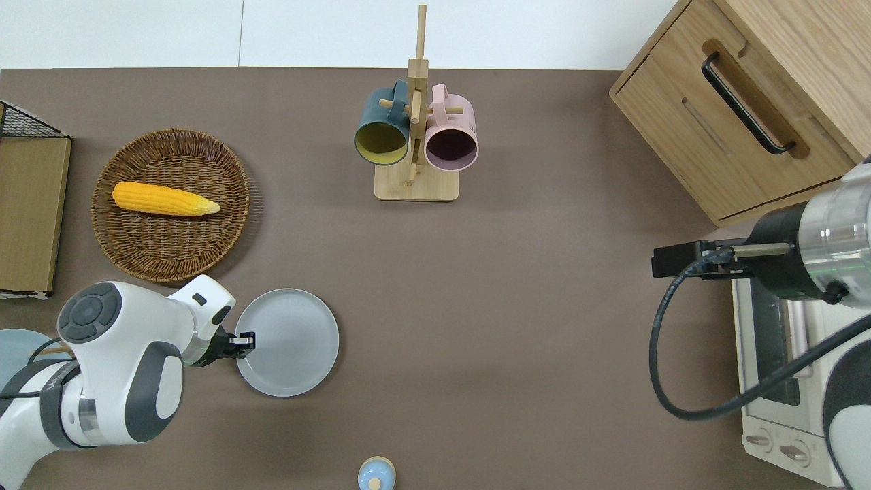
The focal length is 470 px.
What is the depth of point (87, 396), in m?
0.49
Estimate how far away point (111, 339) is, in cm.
48.9
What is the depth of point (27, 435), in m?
0.49
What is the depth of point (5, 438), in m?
0.48
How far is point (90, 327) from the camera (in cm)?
48.4
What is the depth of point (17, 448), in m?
0.49
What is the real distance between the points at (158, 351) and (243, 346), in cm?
22.3
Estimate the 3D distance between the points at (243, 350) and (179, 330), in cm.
19.1
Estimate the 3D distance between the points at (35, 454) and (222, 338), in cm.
24.0
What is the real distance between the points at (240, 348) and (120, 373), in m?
0.29
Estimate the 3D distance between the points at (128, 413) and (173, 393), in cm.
5.4
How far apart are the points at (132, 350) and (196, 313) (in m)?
0.12
